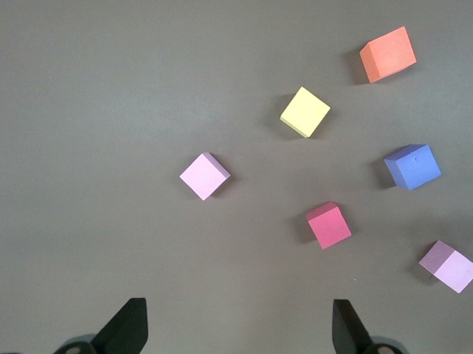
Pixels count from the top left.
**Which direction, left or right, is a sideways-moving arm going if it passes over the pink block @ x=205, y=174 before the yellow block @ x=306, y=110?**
right

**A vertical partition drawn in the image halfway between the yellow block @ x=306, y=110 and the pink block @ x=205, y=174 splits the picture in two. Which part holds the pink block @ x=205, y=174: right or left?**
left

